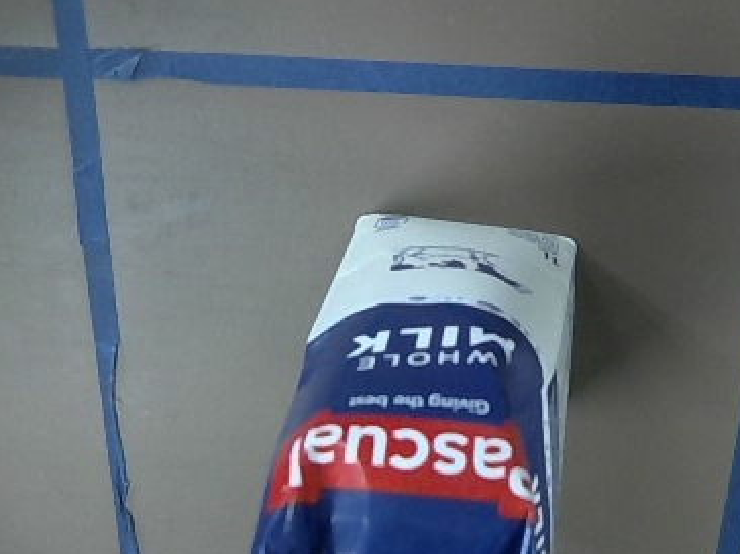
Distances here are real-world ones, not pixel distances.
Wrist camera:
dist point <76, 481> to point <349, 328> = 0.219m
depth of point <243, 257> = 0.341m
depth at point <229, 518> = 0.385m
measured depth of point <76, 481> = 0.390m
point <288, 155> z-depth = 0.325m
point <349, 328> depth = 0.215m
